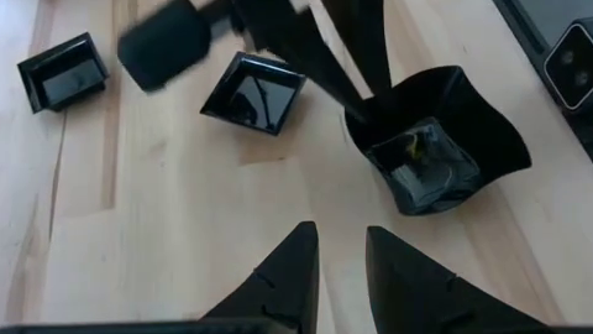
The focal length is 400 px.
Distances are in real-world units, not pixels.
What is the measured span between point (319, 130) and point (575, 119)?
174mm

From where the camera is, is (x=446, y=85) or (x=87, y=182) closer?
(x=446, y=85)

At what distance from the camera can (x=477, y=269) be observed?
22.8 centimetres

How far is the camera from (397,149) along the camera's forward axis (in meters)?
0.259

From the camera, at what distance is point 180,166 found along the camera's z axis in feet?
0.937

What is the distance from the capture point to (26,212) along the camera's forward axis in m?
0.282

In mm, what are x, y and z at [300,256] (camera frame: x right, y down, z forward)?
(1, 19, 83)

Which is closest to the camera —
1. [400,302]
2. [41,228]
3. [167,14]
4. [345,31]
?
[400,302]

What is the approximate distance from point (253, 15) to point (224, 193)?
5.08 inches

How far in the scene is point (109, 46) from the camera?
35.4cm

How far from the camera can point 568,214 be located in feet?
0.777

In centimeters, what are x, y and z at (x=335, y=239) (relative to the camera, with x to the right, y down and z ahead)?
(2.4, 4.5, 24.7)

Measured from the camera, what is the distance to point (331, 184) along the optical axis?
0.265m

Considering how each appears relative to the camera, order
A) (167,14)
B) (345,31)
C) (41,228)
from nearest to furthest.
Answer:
(167,14) → (345,31) → (41,228)

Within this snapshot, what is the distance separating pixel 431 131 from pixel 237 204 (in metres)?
0.137

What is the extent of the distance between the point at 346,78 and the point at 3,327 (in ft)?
0.852

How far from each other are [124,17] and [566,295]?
402mm

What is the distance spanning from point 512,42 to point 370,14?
0.174 metres

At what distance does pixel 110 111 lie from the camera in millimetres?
317

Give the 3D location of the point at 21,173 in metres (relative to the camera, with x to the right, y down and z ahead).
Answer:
(-0.202, 0.005, 0.298)

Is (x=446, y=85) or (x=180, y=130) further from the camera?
(x=180, y=130)

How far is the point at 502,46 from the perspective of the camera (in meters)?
0.306

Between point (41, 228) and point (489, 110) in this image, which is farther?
point (41, 228)
